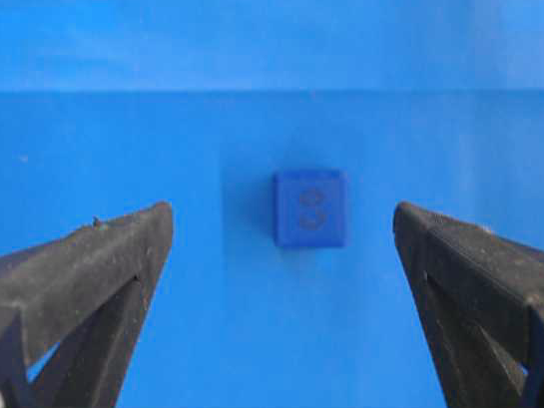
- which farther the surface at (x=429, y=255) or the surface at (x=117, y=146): surface at (x=117, y=146)
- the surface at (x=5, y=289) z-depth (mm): 100
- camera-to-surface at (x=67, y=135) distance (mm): 354
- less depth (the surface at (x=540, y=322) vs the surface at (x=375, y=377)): surface at (x=540, y=322)
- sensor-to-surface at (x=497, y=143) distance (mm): 359
